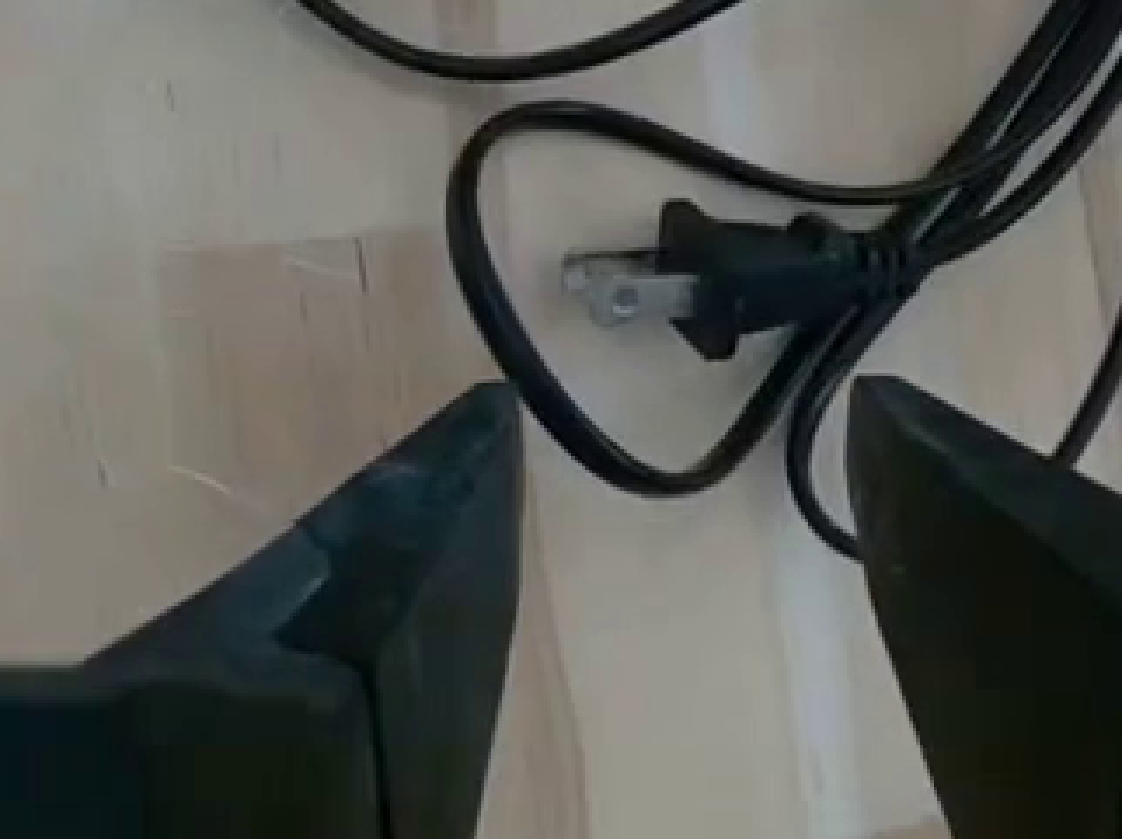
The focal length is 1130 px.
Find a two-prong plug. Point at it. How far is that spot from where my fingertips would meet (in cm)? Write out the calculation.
Where the fingertips would meet: pixel (691, 454), depth ≈ 10.9 cm
Two-prong plug: pixel (729, 280), depth ≈ 16.5 cm
Forward = object depth − fingertip depth = 16.5 − 10.9 = 5.6 cm
Right of the fingertips ≈ 1.1 cm
Down from the fingertips ≈ -1.6 cm
Straight-line distance = √(forward² + right² + down²) = √(5.6² + 1.1² + (-1.6)²) = 5.9 cm
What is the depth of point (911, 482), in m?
0.090
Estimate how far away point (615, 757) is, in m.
0.173
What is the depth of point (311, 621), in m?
0.063
